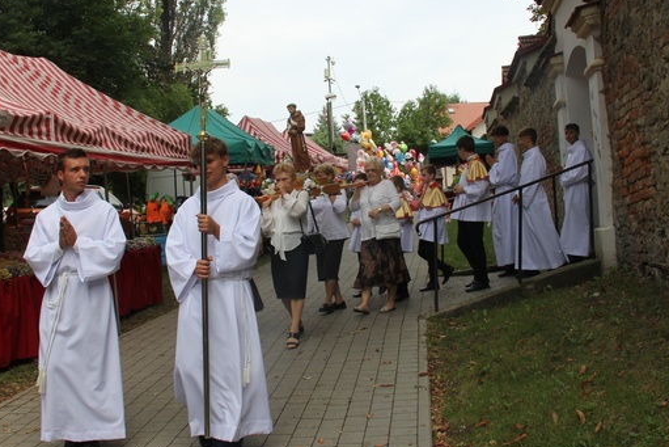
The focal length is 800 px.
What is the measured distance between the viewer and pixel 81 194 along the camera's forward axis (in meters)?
5.32

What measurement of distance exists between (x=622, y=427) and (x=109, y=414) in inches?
122

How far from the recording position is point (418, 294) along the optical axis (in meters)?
10.9

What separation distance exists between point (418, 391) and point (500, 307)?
2.79 metres

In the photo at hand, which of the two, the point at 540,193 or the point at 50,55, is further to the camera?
the point at 50,55

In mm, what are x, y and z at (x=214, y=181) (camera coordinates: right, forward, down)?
(-788, 5193, -274)

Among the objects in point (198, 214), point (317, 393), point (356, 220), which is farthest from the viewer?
point (356, 220)

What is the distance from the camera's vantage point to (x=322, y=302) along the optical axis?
11058 mm

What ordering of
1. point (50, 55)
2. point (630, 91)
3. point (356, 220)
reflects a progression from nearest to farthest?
point (630, 91)
point (356, 220)
point (50, 55)

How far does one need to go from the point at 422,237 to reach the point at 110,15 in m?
11.9

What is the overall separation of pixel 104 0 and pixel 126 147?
10108 millimetres

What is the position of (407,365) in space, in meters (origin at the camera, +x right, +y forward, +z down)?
(0.65, 7.14, 1.26)

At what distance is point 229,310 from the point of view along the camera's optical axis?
16.2 feet

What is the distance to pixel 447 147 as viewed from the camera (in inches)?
1031

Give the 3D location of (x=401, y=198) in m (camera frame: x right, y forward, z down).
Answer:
(0.80, 9.60, -0.30)

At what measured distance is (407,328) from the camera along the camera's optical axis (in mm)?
8710

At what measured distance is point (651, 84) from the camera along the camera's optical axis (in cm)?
742

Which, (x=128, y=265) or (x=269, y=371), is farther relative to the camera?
(x=128, y=265)

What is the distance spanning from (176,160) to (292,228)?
15.4 ft

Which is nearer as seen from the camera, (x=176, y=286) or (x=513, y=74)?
(x=176, y=286)

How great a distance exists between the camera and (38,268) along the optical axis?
5103mm

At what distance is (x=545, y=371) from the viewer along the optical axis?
596 centimetres

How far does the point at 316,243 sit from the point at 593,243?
3903 millimetres
